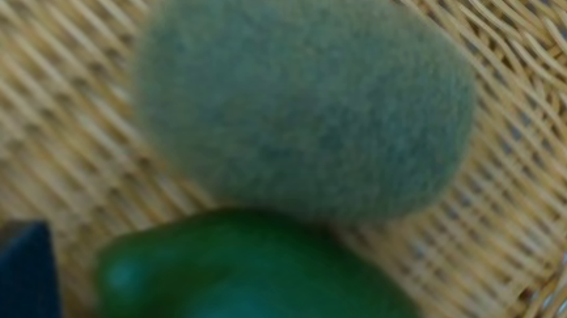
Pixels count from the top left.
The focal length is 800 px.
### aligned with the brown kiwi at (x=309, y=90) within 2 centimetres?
Yes.

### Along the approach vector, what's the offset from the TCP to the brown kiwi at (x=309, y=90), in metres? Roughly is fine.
0.04 metres.

